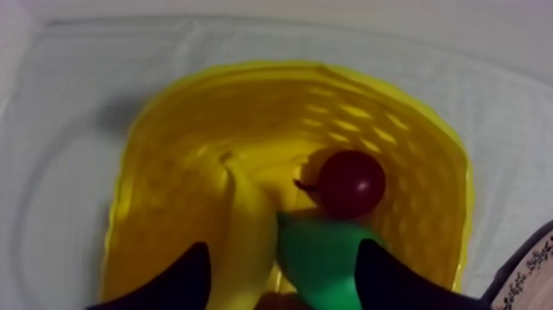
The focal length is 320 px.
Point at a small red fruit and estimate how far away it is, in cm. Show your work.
Pixel: (352, 183)
Edge pixels: (320, 204), (379, 164)
Size in pixels = sqrt((379 - 320)^2 + (204 - 164)^2) = 71 px
Actual size ≈ 5.3 cm
Distance = focal length * actual size / size in pixels = 320 * 5.3 / 71 = 23.9 cm
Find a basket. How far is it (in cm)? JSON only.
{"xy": [164, 165], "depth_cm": 19.5}
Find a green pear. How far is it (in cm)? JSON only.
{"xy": [321, 260], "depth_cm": 20.7}
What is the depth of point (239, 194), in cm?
25.3
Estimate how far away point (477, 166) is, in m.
0.284
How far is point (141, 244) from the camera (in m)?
0.178
